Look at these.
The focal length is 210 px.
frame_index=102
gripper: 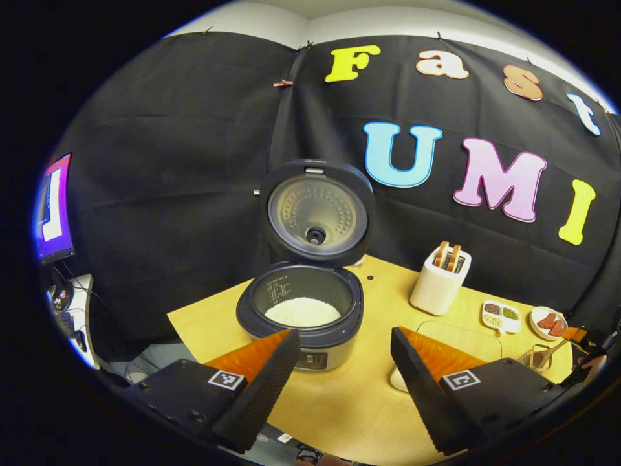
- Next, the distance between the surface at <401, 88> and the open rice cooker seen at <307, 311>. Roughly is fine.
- 40 inches
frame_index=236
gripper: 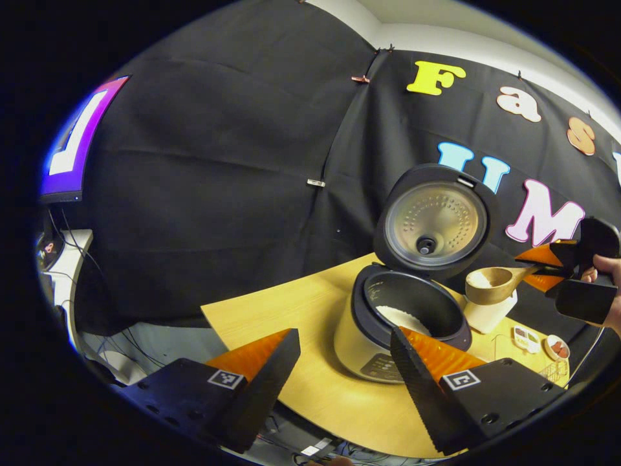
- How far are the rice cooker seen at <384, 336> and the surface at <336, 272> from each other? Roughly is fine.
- 16 inches
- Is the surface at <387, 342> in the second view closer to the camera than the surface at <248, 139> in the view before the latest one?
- Yes
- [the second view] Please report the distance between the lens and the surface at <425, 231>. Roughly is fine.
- 14 inches
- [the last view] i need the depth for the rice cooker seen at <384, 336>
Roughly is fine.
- 9 inches
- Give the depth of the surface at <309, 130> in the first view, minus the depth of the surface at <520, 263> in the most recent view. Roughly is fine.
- 16 inches
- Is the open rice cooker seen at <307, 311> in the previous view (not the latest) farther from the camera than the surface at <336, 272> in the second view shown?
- No
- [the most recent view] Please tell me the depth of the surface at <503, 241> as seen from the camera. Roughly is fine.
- 23 inches
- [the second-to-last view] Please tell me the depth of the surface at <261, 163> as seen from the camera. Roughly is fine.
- 41 inches
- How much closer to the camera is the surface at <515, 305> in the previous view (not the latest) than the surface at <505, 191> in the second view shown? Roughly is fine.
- 5 inches
